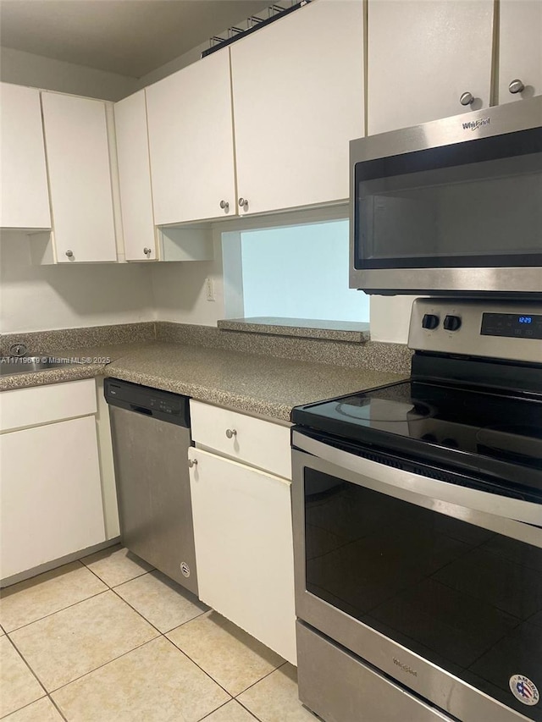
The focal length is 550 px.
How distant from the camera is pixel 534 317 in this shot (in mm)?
1355

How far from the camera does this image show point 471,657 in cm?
112

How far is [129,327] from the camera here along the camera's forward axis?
9.91ft

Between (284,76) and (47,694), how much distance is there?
2075 mm

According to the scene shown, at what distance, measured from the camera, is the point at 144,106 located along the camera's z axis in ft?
7.91

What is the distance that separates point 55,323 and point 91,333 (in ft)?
0.59

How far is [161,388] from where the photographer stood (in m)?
1.98

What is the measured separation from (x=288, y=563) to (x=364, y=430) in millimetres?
562

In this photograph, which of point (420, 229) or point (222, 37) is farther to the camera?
point (222, 37)

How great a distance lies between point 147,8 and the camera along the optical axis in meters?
2.20

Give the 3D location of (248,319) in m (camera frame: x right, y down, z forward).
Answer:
(-0.11, -0.20, 2.67)

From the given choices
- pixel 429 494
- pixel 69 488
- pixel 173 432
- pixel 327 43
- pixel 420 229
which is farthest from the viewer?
pixel 69 488

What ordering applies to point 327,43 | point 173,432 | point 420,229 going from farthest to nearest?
1. point 173,432
2. point 327,43
3. point 420,229

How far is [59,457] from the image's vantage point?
7.50 ft

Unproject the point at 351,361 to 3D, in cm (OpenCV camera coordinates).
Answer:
(30, 0, 202)

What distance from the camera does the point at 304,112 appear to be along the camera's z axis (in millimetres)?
1724

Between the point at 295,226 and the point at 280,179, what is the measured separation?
46 cm

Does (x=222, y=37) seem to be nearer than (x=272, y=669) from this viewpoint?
No

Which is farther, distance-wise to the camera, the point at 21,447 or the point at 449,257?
the point at 21,447

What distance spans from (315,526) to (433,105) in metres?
1.13

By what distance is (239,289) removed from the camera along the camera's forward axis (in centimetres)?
272

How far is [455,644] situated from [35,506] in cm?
173

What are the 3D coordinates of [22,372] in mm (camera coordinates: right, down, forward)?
(-1127, 50, 2498)
